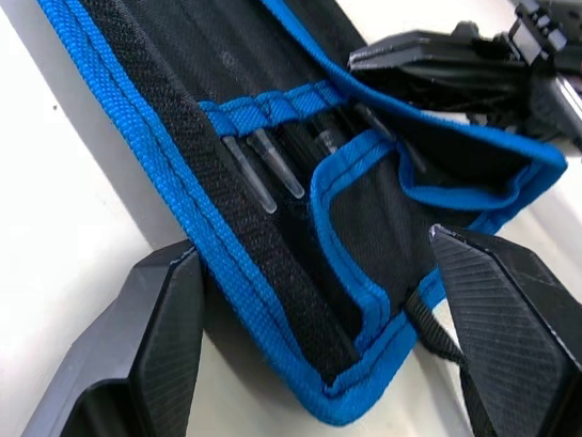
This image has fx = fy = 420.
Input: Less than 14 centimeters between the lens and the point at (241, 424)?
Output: yes
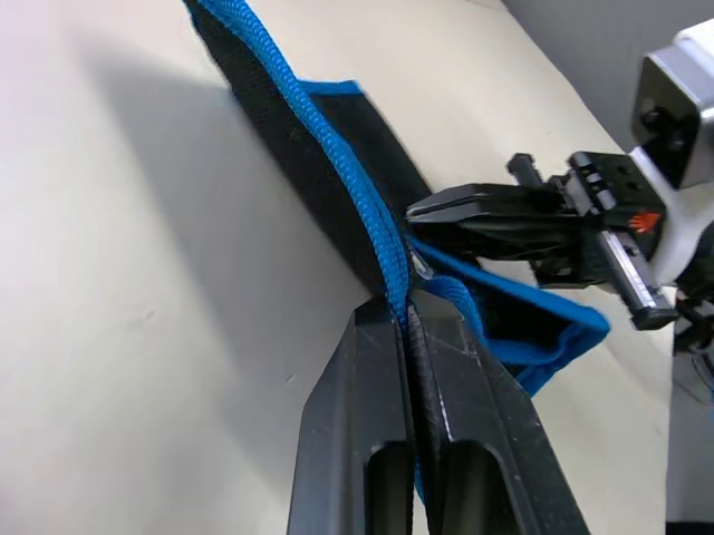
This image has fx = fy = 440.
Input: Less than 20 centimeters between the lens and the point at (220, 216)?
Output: yes
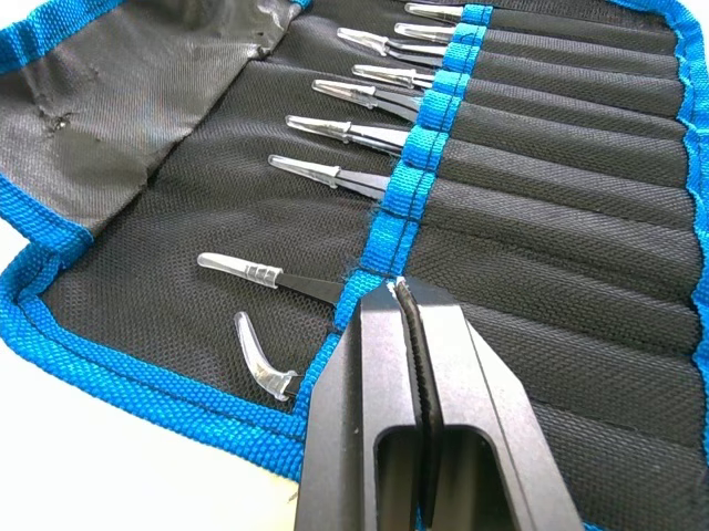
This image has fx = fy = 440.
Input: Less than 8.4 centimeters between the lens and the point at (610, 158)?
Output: no
